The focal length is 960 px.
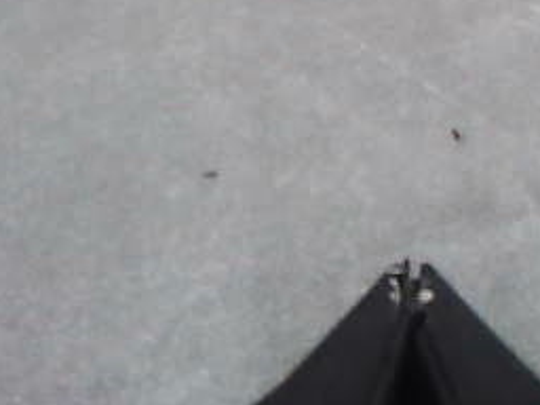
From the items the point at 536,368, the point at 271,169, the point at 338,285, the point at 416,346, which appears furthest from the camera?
the point at 271,169

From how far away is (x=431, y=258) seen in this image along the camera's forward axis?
24.0 cm

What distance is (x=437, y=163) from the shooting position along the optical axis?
26.2 centimetres

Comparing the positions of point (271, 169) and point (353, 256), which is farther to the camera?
point (271, 169)

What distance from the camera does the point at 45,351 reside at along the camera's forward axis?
25.0 cm

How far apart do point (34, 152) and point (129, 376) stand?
0.096m

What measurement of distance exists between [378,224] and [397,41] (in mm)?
80

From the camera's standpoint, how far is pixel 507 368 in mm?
99

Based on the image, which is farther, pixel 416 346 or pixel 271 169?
pixel 271 169

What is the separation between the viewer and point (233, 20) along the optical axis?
13.11 inches

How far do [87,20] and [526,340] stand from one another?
208 millimetres

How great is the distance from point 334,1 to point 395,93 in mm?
58

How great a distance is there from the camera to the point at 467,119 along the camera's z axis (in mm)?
272

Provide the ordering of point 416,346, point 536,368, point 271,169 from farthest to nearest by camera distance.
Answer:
point 271,169 > point 536,368 > point 416,346

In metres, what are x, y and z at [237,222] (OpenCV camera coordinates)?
(-0.009, 0.005, 0.265)

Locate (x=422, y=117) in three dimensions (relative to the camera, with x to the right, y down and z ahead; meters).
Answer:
(0.044, -0.025, 0.276)

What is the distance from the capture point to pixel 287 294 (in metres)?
0.243

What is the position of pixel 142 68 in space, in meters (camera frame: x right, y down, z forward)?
(-0.042, -0.045, 0.324)

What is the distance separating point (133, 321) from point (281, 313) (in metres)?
0.038

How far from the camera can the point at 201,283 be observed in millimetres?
253

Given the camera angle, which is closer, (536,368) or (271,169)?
(536,368)

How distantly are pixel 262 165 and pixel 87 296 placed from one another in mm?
59

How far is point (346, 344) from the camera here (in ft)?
0.350
